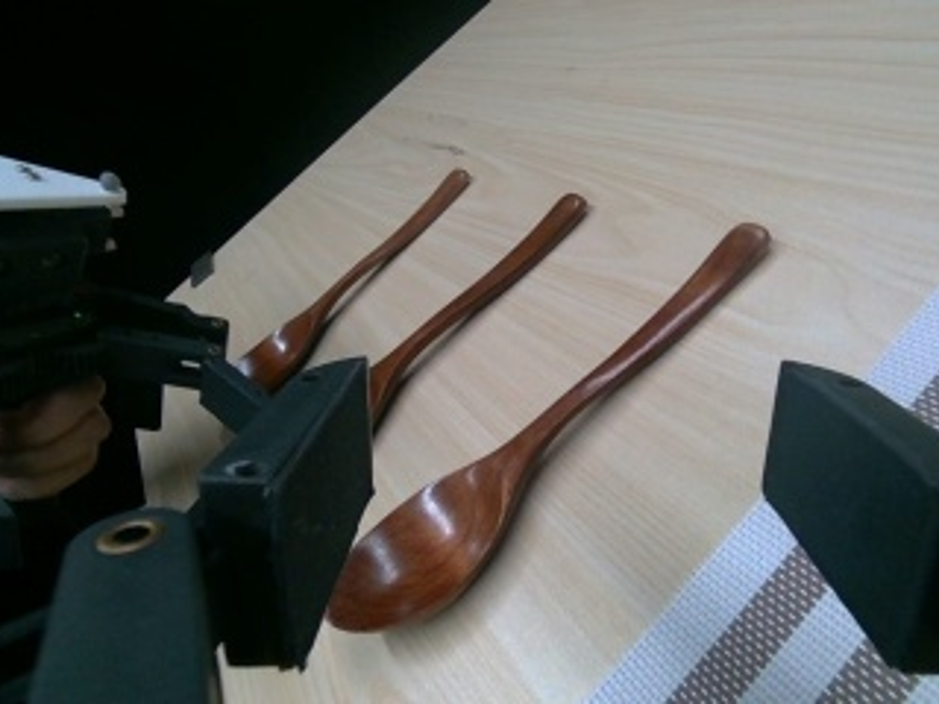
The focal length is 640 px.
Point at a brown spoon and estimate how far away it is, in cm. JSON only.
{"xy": [415, 564], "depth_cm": 19.2}
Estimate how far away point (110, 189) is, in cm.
24.1
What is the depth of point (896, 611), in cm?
7.1
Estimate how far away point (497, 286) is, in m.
0.276
